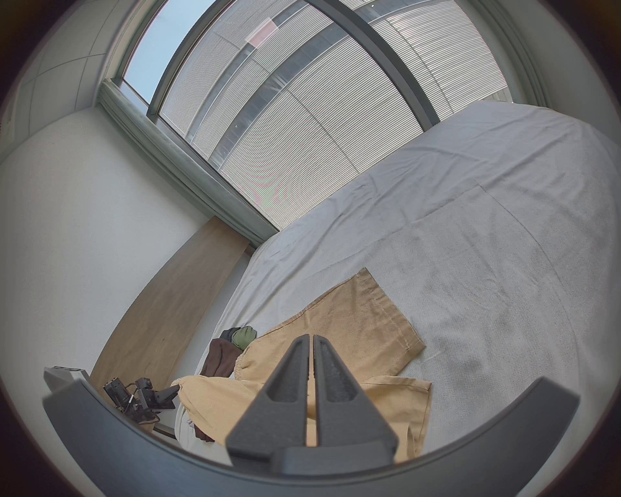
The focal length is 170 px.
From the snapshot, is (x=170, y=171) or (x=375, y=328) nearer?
(x=375, y=328)

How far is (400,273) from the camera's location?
32.5 centimetres

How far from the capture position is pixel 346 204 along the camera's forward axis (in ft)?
2.534

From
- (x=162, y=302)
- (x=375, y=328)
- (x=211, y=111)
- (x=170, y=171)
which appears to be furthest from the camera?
(x=170, y=171)

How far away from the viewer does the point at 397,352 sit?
0.715 ft

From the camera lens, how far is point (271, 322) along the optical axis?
53.6 centimetres

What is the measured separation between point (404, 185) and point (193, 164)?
1360mm

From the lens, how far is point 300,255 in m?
0.733

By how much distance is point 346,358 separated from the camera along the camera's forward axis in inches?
10.80

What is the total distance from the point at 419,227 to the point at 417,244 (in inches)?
2.12

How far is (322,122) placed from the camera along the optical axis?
2.968ft

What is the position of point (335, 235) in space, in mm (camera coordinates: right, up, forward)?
(98, 48, 633)

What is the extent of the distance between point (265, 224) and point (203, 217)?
0.565 m

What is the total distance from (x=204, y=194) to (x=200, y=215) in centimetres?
22.2

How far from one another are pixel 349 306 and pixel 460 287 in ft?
0.732

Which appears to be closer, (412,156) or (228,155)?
(412,156)

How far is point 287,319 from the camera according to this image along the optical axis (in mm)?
492

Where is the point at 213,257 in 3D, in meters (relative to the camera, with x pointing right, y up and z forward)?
(-0.715, -0.067, 1.138)

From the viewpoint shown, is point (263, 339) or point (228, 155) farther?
point (228, 155)

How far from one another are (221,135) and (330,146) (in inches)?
32.00

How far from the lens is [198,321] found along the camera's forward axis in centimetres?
85.6

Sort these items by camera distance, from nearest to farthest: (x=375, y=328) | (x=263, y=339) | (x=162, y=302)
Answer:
(x=375, y=328)
(x=263, y=339)
(x=162, y=302)

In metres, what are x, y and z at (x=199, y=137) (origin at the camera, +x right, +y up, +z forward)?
(-0.879, 0.882, 1.036)
